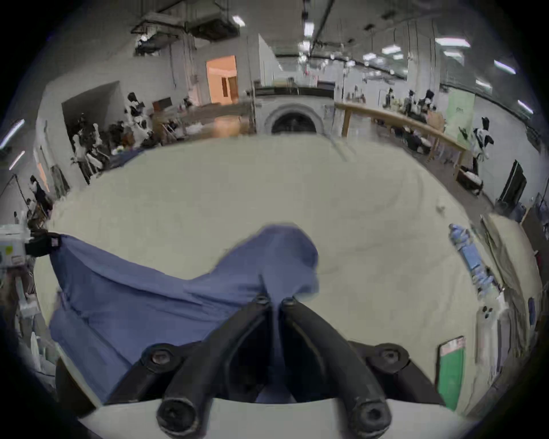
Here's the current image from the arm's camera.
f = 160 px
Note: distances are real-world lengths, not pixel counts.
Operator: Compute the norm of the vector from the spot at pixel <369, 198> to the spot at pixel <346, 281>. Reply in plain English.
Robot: The actual distance between the spot at pixel <369, 198> and the spot at pixel <346, 281> is close to 24.0 cm.
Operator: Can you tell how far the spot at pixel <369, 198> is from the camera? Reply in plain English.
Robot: The depth at the spot at pixel <369, 198> is 35.9 cm.
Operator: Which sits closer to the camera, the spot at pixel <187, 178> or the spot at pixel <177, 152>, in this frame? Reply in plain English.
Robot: When the spot at pixel <187, 178> and the spot at pixel <177, 152> are compared by distance to the camera, the closer is the spot at pixel <187, 178>.
